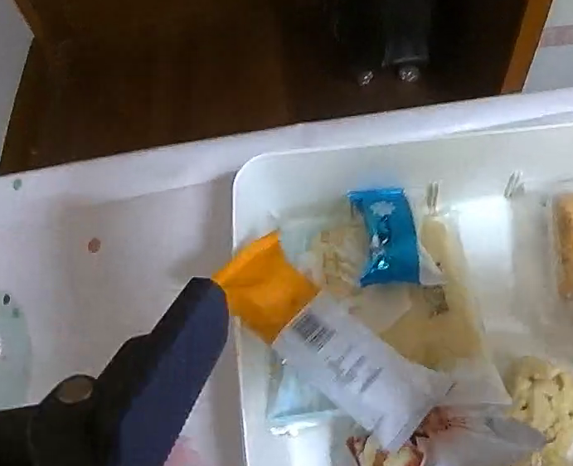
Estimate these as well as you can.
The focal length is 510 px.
Input: Say whether the point at (276, 338) sits closer to the lens than the point at (90, 228) does.
Output: Yes.
Input: What is the distance between the camera and the point at (138, 237) (cm)? Just the number.
Output: 39.6
Input: How far back from the lens is the point at (541, 104) (cm)? Just the number.
Output: 38.2
Input: Camera-wise, the point at (416, 327) or the point at (554, 190), which is closer?
Output: point at (416, 327)
Input: What's the distance from my viewpoint to the point at (436, 362) (cm)? Just the number.
Output: 27.3
